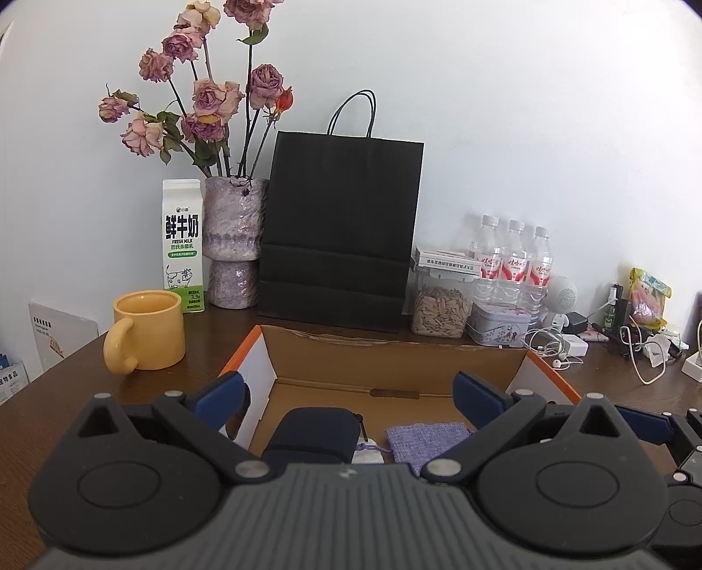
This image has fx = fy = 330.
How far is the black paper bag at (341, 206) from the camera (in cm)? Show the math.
True size ≈ 24.7 cm
Endpoints: (268, 198), (414, 215)
Size in pixels = √((414 − 268)² + (215 − 198)²) = 147 px
Depth = focal length × true size ÷ size in pixels = 330 × 24.7 ÷ 147 = 55.4 cm
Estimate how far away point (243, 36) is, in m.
0.531
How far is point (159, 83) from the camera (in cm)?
56.0
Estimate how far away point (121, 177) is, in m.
0.628
